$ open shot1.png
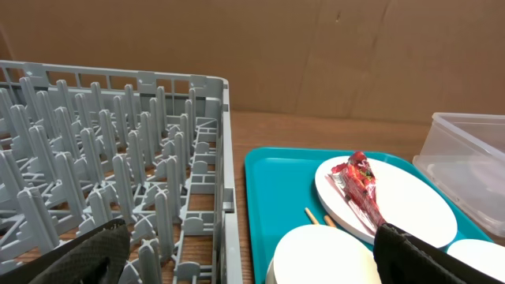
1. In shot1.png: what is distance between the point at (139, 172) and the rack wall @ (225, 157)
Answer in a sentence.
A string stretched from the point at (139, 172) to the rack wall @ (225, 157) would measure 13.9 cm.
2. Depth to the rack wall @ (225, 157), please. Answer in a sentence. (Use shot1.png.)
Along the camera's viewing axis, the rack wall @ (225, 157) is 25.7 cm out.
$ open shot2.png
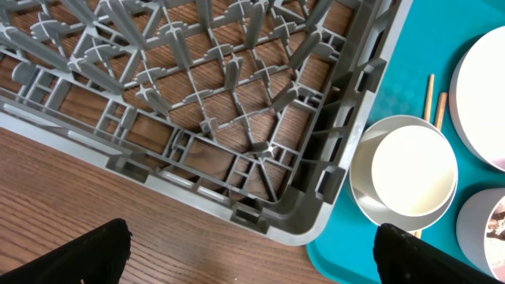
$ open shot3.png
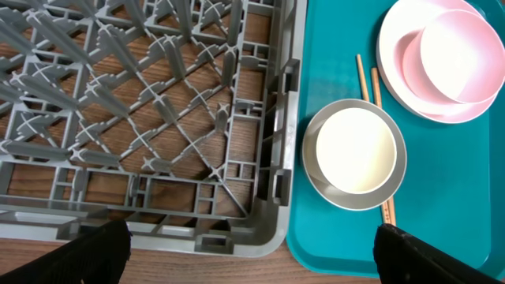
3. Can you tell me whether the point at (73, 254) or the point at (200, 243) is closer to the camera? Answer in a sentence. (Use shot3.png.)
The point at (73, 254) and the point at (200, 243) differ in depth, and the closer of them is the point at (73, 254).
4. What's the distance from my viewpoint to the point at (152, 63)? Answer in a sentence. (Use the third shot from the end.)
The point at (152, 63) lies at roughly 54.0 cm from the camera.
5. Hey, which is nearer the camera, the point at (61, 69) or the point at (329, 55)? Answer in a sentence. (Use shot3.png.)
In the comparison between the point at (61, 69) and the point at (329, 55), the closer to the camera is the point at (61, 69).
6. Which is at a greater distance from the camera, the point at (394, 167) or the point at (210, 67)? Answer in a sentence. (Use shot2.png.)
Depth comparison of the point at (394, 167) and the point at (210, 67): the farther is the point at (210, 67).
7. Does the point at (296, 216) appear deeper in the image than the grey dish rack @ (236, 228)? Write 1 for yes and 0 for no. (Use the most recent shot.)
1
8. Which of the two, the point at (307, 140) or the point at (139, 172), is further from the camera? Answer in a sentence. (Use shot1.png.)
Between the point at (307, 140) and the point at (139, 172), the one lying at greater depth is the point at (307, 140).
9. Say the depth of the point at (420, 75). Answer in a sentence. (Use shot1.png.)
From the look of it, the point at (420, 75) is 60.7 cm from the camera.
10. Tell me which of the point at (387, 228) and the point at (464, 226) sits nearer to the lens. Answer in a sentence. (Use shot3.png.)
Checking the point at (387, 228) against the point at (464, 226), the one with less depth is the point at (387, 228).
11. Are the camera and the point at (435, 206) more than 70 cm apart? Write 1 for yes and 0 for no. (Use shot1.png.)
0
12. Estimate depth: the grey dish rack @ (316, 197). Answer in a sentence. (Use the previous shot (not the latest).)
The grey dish rack @ (316, 197) sits 21.2 cm from the camera.
